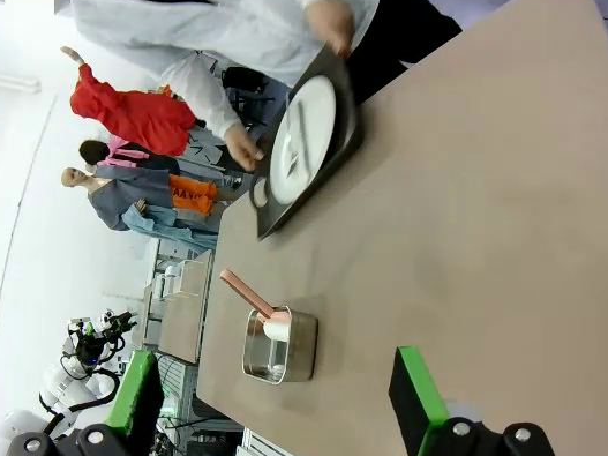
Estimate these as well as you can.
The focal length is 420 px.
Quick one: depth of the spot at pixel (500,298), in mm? 375 mm
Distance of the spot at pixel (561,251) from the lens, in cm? 32.6 cm
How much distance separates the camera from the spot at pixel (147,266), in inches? 186.0 in
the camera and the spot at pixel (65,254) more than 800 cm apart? No
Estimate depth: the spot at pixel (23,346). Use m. 3.817 m
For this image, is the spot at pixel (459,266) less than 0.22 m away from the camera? No
